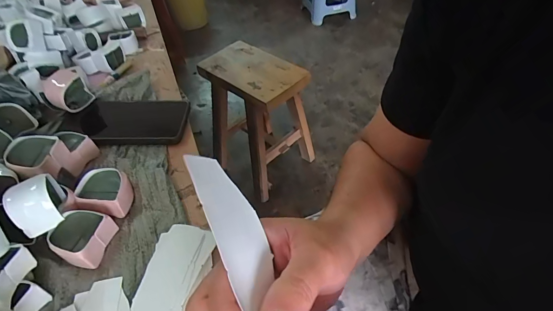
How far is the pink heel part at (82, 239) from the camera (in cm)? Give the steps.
Edge pixels: (96, 211), (68, 262)
Physical span ≈ 5.5 cm
Apparent span = √((96 - 68)² + (262 - 211)²) = 58 px
Focal length ≈ 320 px
Depth = focal length · physical span / apparent span = 320 · 5.5 / 58 = 30.3 cm
